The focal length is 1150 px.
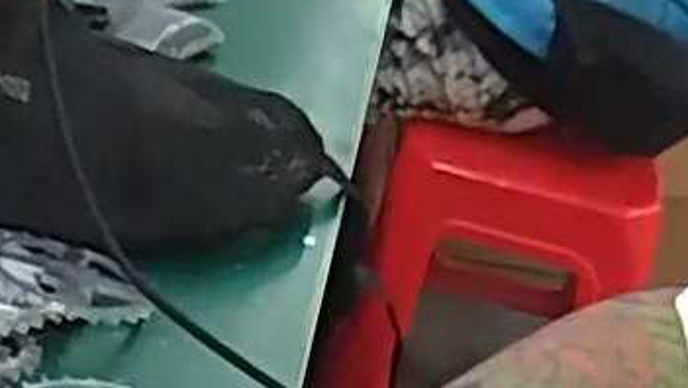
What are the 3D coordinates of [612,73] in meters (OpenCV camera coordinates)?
(0.313, -0.145, 1.411)

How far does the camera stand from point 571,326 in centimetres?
42.3

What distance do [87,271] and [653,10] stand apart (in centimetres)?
97.6

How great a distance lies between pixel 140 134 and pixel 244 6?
386 mm

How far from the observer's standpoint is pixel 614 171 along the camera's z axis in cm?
142.3

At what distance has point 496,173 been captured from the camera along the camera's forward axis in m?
1.36

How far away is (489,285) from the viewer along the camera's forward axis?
5.975ft

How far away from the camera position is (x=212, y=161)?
639mm

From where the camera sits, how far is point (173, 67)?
0.64 m

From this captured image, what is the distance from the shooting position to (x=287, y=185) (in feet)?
2.15

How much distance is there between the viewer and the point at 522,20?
1358 mm

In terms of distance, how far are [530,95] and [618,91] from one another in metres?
0.12

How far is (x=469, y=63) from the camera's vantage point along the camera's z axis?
4.537 ft

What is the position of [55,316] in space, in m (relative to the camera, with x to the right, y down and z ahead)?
(-0.132, 0.057, 0.520)

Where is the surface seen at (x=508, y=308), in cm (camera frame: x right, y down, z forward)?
(25.0, 17.4, 186.4)

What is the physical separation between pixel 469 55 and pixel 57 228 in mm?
862

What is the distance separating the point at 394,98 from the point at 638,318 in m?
0.98
